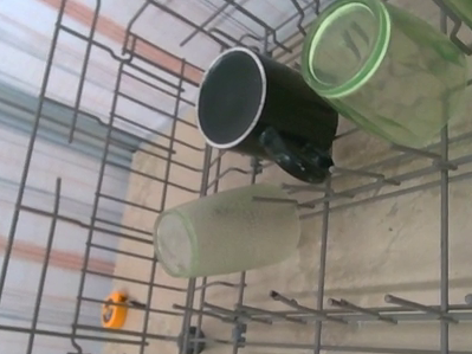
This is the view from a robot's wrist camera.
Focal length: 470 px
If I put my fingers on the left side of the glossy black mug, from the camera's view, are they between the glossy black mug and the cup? no
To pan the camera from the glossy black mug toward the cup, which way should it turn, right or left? right
